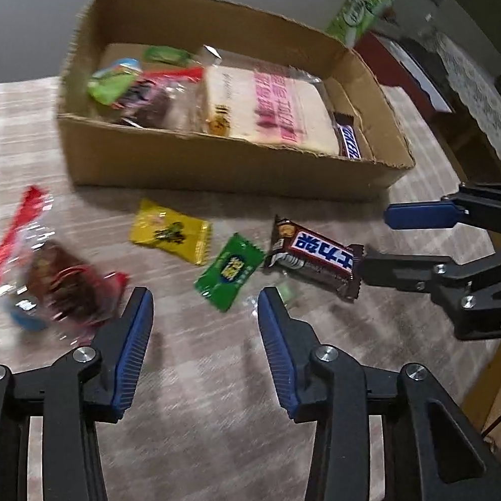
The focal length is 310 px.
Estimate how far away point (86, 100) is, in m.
0.20
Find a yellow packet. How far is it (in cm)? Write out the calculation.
Location: (160, 227)
Opposite edges: (134, 219), (208, 244)
Size in the image = sqrt((208 - 134)^2 + (244 - 219)^2) = 78 px
True size: about 4.8 cm
Distance = focal length * true size / size in the image = 310 * 4.8 / 78 = 19.1 cm
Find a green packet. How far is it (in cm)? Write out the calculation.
Location: (221, 281)
Opposite edges: (215, 260), (244, 283)
Size in the image = sqrt((244 - 215)^2 + (283 - 260)^2) = 37 px
True size: about 2.3 cm
Distance = focal length * true size / size in the image = 310 * 2.3 / 37 = 19.3 cm
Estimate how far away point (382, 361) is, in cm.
18.8
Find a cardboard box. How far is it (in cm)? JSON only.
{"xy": [104, 154], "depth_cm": 15.7}
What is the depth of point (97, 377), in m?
0.07
